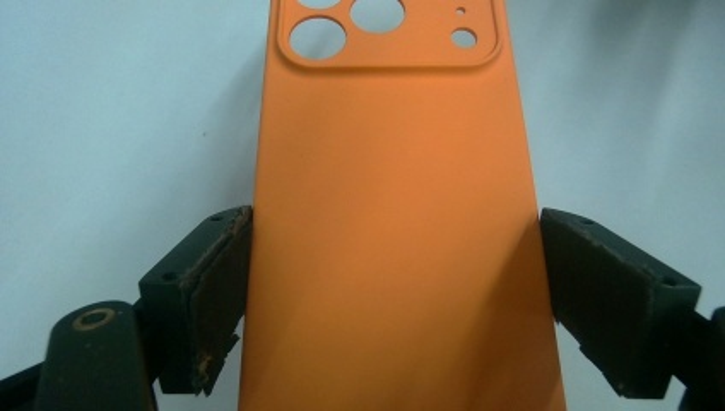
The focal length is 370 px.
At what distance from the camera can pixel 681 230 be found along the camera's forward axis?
15.5 cm

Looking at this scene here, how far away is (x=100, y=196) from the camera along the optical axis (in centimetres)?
14.3

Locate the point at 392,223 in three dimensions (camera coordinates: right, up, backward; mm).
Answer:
(7, -4, -84)

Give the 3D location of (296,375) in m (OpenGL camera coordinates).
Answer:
(-0.013, -0.034, -0.074)

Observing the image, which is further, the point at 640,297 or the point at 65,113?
the point at 65,113

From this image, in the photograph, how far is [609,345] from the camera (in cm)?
6.7

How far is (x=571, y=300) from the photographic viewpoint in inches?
3.06

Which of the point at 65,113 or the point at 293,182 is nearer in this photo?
the point at 293,182

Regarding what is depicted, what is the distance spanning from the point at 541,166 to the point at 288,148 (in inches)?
4.66

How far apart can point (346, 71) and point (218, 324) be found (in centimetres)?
6.6

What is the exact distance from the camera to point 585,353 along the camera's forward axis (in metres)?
0.074

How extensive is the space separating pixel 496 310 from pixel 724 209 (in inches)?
5.95

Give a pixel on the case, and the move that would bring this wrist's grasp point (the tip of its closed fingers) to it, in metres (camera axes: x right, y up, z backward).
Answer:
(394, 223), offset (-0.002, 0.003, 0.029)

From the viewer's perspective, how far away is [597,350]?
0.231 feet

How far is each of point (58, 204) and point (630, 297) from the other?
0.181 metres

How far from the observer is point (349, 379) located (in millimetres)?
75

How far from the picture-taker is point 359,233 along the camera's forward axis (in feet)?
0.273
